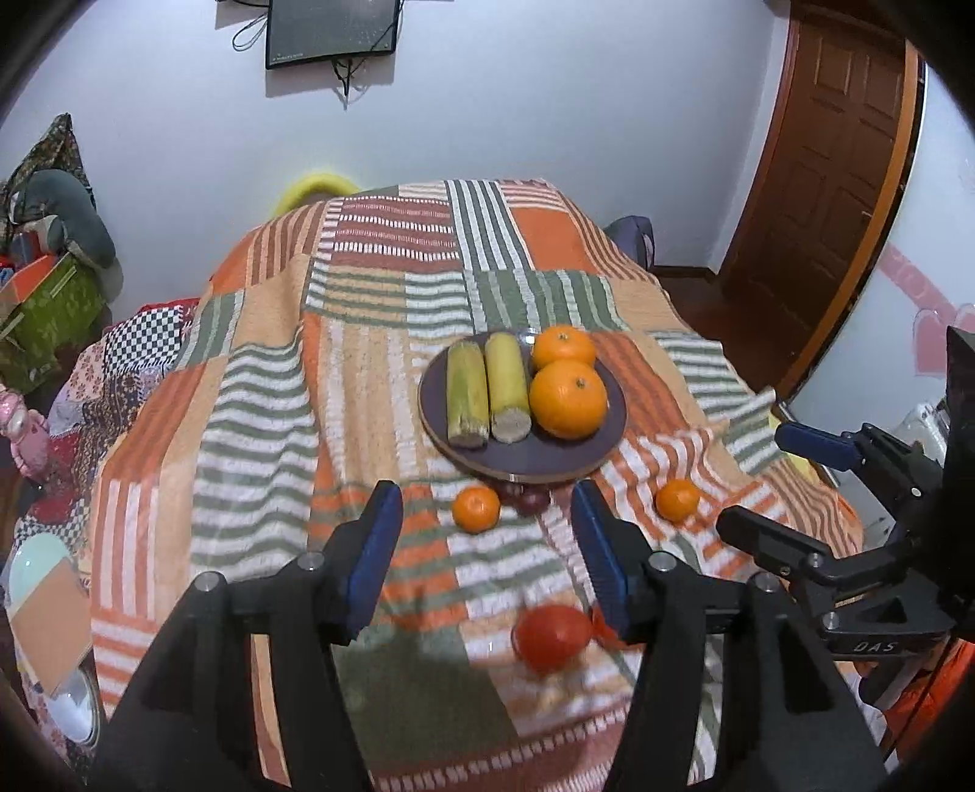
Edge to edge, how wide is the greener corn in cm? Don't use digits.
Three centimetres

Say how far the greener corn near (467, 395) is from the dark fruit near (532, 498). (Unit: cm) Don't use digits.
Ten centimetres

Compute the norm of the vector from the blanket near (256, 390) to the plate near (613, 427). (Unit: cm) Don't use digits.
Thirty-four centimetres

The greener corn is how far from the camera in cm? Don't use digits.
Thirty centimetres

What's the camera's distance to the dark fruit in cm? Don't use digits.
Twenty-seven centimetres

